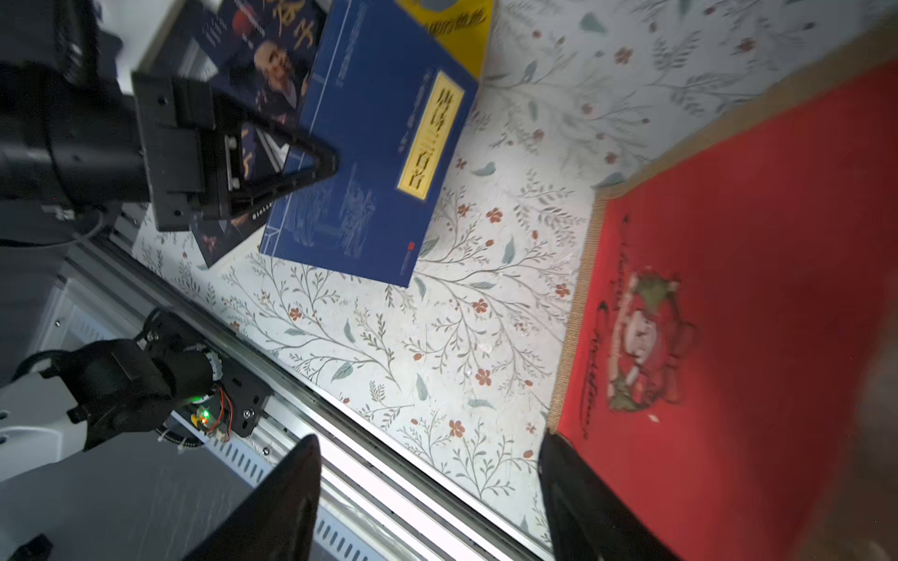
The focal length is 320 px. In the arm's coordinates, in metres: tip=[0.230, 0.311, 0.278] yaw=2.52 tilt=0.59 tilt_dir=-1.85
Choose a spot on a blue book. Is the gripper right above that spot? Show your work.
Blue book: at (391, 92)
Going straight down, the gripper lands at: (489, 347)
Gap right in the image ~ -0.064 m
Gap up in the image ~ 0.190 m
Image right, in the arm's axes = (cos(yaw), sin(yaw)) = (cos(2.52), sin(2.52)) = (-0.813, 0.582)
Image up, in the arm's axes = (-sin(yaw), cos(yaw)) = (-0.582, -0.813)
Move = gap right * image right + gap up * image up = -0.064 * (-0.813, 0.582) + 0.190 * (-0.582, -0.813) = (-0.059, -0.192) m
Target = tip + move = (0.230, 0.311) + (-0.059, -0.192) = (0.171, 0.119) m
Length of the move = sqrt((-0.059)**2 + (-0.192)**2) = 0.201 m
Lined up (within 0.02 m)? 0.201 >= 0.02, so no
